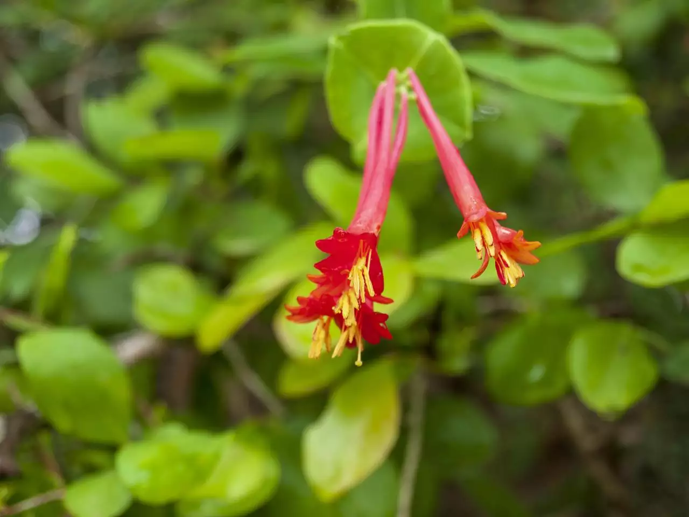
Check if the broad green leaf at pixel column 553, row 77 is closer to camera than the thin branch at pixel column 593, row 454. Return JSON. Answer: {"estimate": true}
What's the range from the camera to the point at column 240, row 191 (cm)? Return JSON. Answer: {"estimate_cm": 25.1}
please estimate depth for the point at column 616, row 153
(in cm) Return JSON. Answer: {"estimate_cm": 18.8}
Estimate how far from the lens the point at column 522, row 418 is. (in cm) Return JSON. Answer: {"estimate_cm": 31.5}
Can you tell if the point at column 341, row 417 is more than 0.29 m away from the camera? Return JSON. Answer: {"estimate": false}
